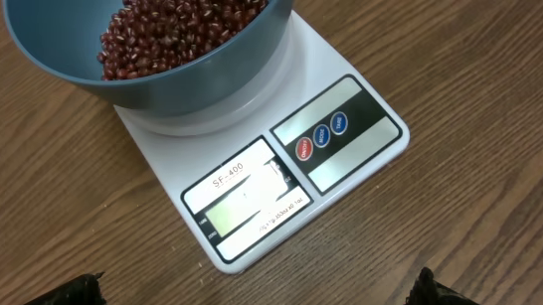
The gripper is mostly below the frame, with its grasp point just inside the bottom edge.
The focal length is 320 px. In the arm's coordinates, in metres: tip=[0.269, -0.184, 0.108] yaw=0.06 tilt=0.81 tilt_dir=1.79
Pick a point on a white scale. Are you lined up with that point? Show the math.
White scale: at (258, 159)
Spot straight below the gripper: (288, 294)
Offset right in the image ≈ -0.017 m
Offset up in the image ≈ 0.083 m
Image right, in the arm's axes = (cos(yaw), sin(yaw)) = (cos(0.06), sin(0.06)) = (0.998, 0.060)
Image up, in the arm's axes = (-sin(yaw), cos(yaw)) = (-0.060, 0.998)
Move = offset right × image right + offset up × image up = -0.017 × (0.998, 0.060) + 0.083 × (-0.060, 0.998) = (-0.022, 0.082) m
Target = tip + move = (0.269, -0.184) + (-0.022, 0.082) = (0.247, -0.102) m
Length of the move = √((-0.022)² + 0.082²) = 0.085 m
Lined up (within 0.02 m)? 0.085 ≥ 0.02, so no
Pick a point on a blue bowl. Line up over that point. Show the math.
Blue bowl: at (57, 28)
Spot straight below the gripper: (288, 294)
Offset right in the image ≈ -0.134 m
Offset up in the image ≈ 0.154 m
Image right, in the arm's axes = (cos(yaw), sin(yaw)) = (cos(0.06), sin(0.06)) = (0.998, 0.060)
Image up, in the arm's axes = (-sin(yaw), cos(yaw)) = (-0.060, 0.998)
Move = offset right × image right + offset up × image up = -0.134 × (0.998, 0.060) + 0.154 × (-0.060, 0.998) = (-0.143, 0.146) m
Target = tip + move = (0.269, -0.184) + (-0.143, 0.146) = (0.126, -0.038) m
Length of the move = √((-0.143)² + 0.146²) = 0.204 m
Lined up before the move (within 0.02 m)? 0.204 ≥ 0.02, so no
